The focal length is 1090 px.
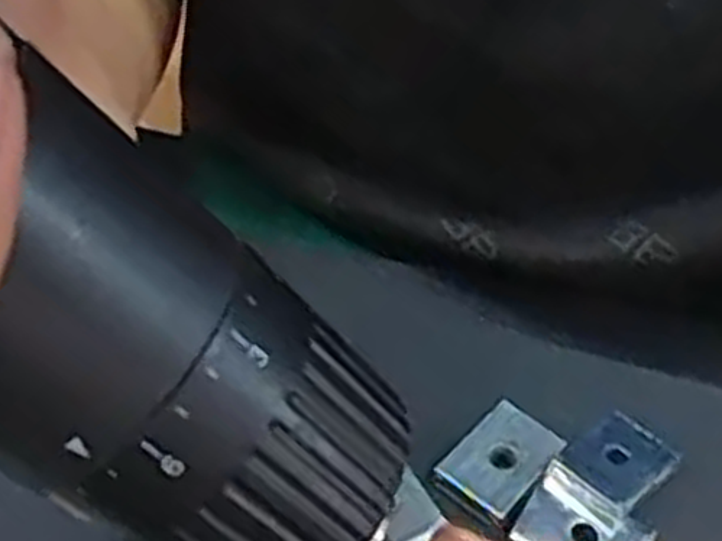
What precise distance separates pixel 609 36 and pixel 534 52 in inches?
0.70

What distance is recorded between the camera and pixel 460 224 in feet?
0.947

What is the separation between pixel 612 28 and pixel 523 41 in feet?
0.068

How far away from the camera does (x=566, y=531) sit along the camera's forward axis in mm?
251

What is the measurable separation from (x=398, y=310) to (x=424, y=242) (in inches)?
0.82

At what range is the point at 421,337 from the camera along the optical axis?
29.5 cm

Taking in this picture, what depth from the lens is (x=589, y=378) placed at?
29.0 cm

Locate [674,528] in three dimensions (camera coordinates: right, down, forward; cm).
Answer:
(7.8, 6.3, 27.8)

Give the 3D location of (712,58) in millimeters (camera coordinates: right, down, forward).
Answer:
(74, -45, 230)

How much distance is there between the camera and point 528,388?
28.7 cm

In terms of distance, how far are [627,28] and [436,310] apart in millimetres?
98

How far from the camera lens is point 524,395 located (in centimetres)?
28.7

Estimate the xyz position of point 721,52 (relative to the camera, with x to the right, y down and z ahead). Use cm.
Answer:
(7.6, -4.6, 22.8)

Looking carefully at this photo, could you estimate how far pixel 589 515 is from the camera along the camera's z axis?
0.253 meters

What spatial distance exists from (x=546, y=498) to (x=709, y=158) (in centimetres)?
8.6

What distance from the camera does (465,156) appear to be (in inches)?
10.84

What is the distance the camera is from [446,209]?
0.288 meters
